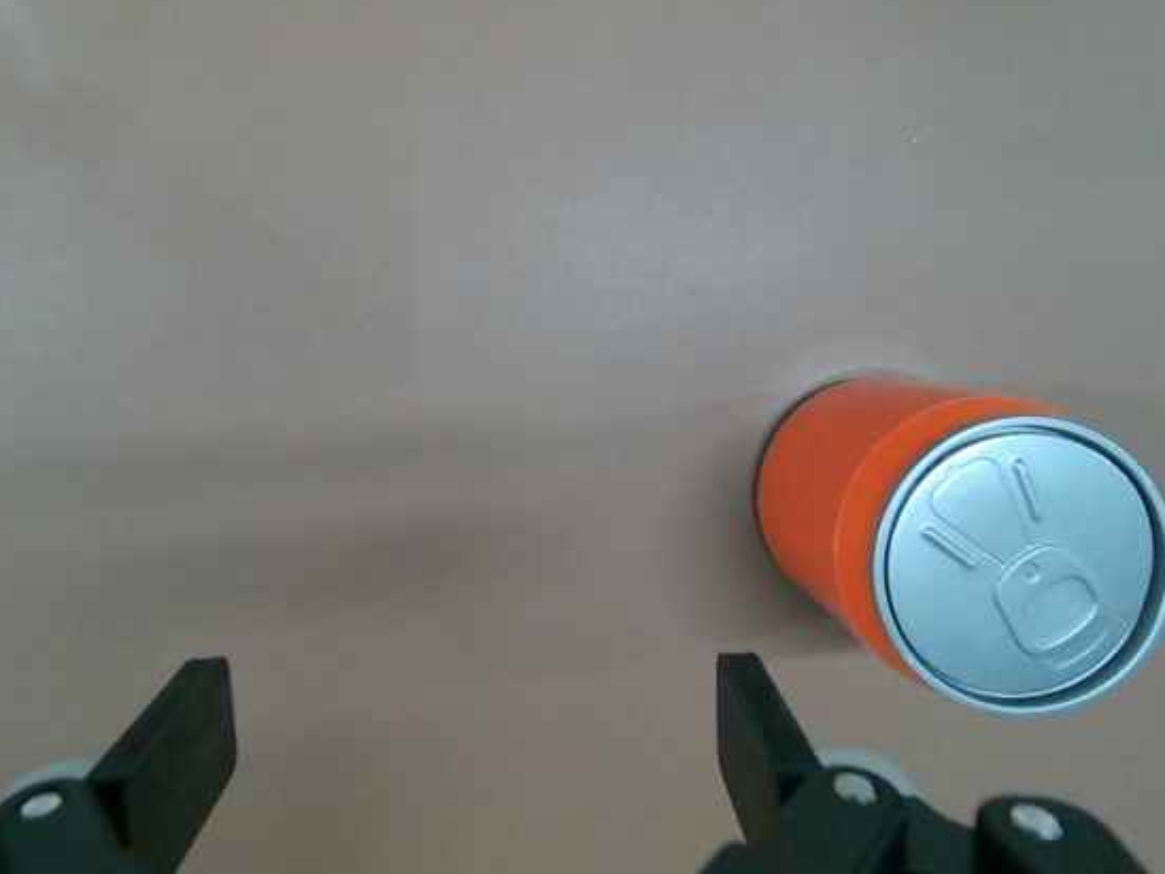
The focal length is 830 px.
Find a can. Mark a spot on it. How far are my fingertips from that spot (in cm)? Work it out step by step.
Where the fingertips would meet: pixel (476, 666), depth ≈ 16.4 cm
Can: pixel (981, 534), depth ≈ 44.2 cm
Ahead = object depth - fingertip depth = 44.2 - 16.4 = 27.8 cm
Right of the fingertips ≈ 25.5 cm
Down from the fingertips ≈ 3.1 cm
Total distance = sqrt(ahead^2 + right^2 + down^2) = sqrt(27.8^2 + 25.5^2 + 3.1^2) = 37.9 cm
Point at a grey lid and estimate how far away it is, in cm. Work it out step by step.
Pixel: (1027, 549)
Edge pixels: (1025, 417), (1025, 713)
Size in the image = 713 - 417 = 296 px
True size ≈ 16.4 cm
Distance from the camera = focal length * true size / size in the image = 830 * 16.4 / 296 = 46.0 cm
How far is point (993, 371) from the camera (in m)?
0.639
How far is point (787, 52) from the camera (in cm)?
62.7
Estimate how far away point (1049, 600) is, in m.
0.443
